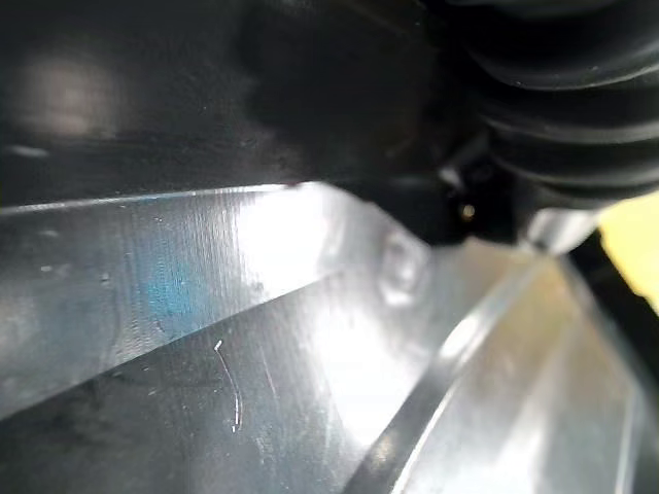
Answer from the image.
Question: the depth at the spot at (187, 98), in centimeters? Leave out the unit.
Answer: 5.1

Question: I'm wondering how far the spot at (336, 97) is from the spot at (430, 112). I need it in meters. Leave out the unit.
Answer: 0.026

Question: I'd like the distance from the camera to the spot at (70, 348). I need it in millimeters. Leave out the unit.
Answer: 43

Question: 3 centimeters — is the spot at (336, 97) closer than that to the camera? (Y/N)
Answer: N.

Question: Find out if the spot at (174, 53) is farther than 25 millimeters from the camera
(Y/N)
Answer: Y.

